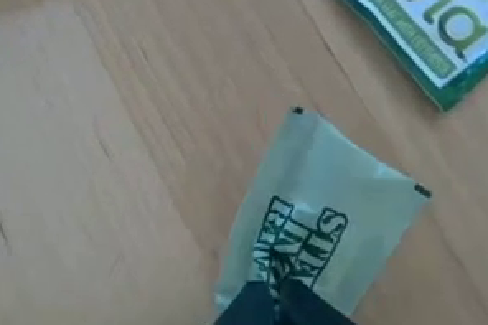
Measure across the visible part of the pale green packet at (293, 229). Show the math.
Real size ~ 3.1 cm
Opposite edges: (244, 196), (373, 283)
Size in the image = sqrt((373 - 244)**2 + (283 - 196)**2) = 156 px
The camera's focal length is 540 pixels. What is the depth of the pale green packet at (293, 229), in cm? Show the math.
Depth = focal length * real size / size in the image = 540 * 3.1 / 156 = 10.7 cm
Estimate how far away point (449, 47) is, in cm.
11.3
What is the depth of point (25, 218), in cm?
11.5
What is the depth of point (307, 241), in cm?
10.7
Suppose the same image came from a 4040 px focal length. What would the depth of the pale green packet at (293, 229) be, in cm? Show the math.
Depth = focal length * real size / size in the image = 4040 * 3.1 / 156 = 80.3 cm
